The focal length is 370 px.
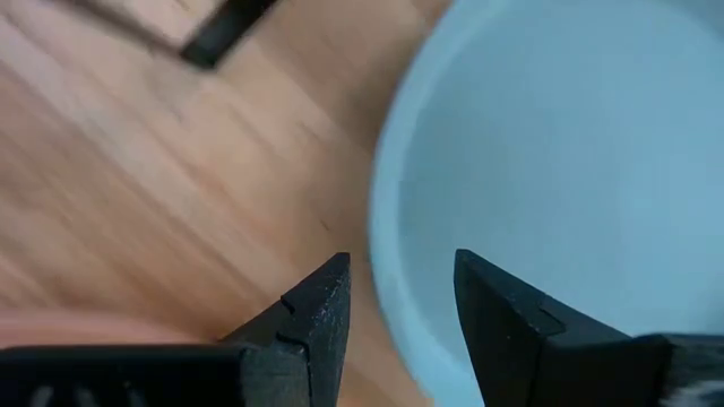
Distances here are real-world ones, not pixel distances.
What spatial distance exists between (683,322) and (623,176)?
0.237 ft

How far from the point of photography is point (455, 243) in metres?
0.125

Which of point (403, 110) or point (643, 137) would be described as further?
point (643, 137)

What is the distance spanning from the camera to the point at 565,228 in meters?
0.134

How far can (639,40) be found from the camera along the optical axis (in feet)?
0.408

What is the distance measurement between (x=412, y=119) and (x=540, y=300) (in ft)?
0.213

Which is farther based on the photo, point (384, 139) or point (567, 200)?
point (567, 200)

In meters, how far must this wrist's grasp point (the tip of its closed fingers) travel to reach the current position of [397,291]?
0.014

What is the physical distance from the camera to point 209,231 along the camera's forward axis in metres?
0.124

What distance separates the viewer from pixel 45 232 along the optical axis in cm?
11.8

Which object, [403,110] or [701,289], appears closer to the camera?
[403,110]

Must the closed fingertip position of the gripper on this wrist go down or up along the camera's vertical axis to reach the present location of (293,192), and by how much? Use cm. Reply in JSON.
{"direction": "up", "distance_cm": 2.3}

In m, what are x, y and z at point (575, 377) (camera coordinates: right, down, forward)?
(0.030, 0.025, 0.053)

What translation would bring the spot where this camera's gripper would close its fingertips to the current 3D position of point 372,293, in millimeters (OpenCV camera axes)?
(-9, 14, 26)

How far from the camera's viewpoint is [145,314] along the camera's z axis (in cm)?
12.8

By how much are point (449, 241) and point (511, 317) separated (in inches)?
2.20

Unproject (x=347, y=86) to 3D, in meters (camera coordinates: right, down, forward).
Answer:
(-0.006, -0.039, 0.119)

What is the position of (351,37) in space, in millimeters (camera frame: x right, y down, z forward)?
(-5, -53, 116)

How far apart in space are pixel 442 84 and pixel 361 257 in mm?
65

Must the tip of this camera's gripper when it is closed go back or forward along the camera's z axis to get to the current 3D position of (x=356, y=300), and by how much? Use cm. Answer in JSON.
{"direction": "forward", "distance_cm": 2.6}

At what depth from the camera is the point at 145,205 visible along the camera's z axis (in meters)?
0.120

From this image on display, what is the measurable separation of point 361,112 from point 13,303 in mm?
133

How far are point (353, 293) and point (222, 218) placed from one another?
53mm

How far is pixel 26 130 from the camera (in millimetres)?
112

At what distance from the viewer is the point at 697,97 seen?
13.2 cm
